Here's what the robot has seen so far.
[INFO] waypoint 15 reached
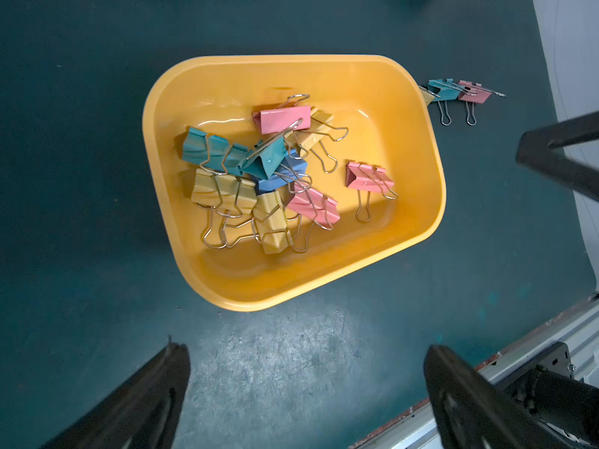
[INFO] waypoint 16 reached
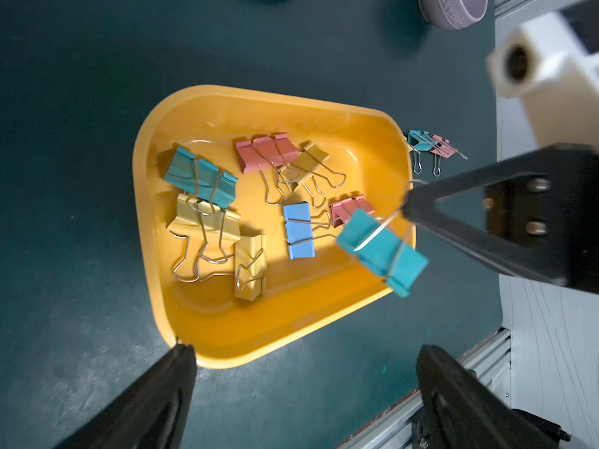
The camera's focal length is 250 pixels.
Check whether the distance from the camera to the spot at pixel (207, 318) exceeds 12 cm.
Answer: Yes
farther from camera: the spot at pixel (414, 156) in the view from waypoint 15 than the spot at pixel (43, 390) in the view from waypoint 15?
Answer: Yes
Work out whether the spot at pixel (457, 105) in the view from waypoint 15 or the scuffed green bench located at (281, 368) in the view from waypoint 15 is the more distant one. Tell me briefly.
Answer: That's the spot at pixel (457, 105) in the view from waypoint 15.
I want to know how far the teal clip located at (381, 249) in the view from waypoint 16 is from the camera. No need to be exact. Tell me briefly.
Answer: 14 cm, roughly.
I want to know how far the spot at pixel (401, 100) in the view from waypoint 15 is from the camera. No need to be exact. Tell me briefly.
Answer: Estimated at 25 cm.
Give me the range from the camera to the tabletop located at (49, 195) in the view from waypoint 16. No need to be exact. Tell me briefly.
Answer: About 16 cm.
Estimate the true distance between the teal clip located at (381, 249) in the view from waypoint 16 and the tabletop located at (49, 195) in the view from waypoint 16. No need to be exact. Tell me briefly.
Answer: They're about 20 cm apart.
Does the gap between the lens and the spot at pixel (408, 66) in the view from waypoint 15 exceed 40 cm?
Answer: No
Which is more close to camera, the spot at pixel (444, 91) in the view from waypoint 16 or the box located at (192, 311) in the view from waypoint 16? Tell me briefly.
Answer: It's the box located at (192, 311) in the view from waypoint 16.
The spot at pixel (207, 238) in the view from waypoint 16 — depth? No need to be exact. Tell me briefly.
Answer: The spot at pixel (207, 238) in the view from waypoint 16 sits about 20 cm away.
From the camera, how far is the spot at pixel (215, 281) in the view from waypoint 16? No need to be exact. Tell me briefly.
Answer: 21 cm, roughly.
